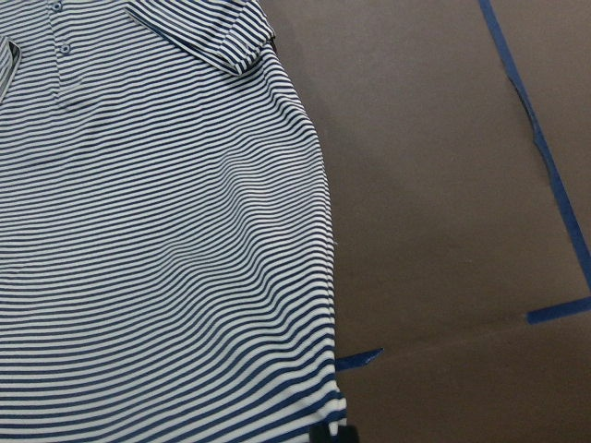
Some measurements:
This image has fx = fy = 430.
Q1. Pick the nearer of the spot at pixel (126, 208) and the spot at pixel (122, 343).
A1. the spot at pixel (122, 343)

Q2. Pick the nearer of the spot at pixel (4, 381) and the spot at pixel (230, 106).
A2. the spot at pixel (4, 381)

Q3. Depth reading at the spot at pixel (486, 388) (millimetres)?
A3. about 342 mm

